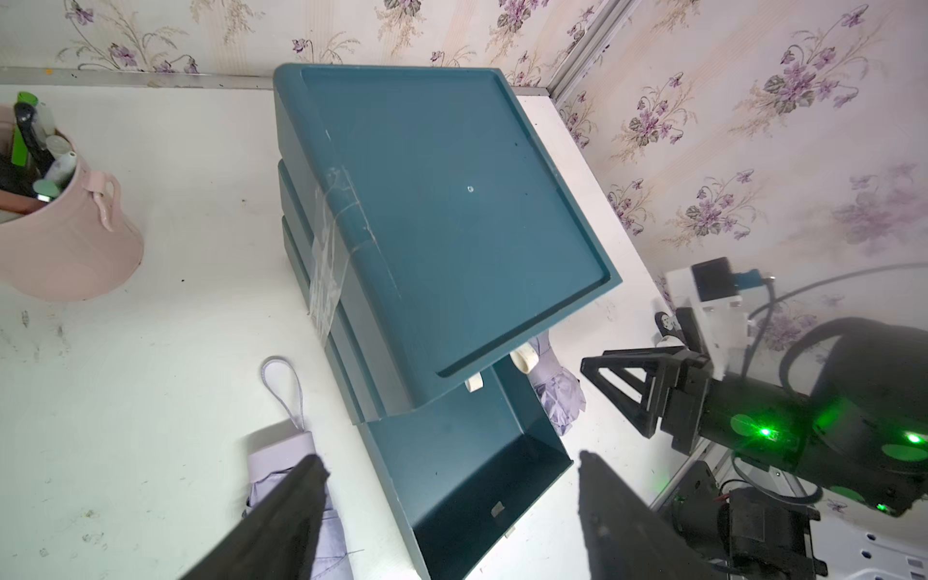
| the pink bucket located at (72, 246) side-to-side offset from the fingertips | left by 292 mm |
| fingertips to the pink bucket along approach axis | 171 mm |
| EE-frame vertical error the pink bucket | up by 2 mm |
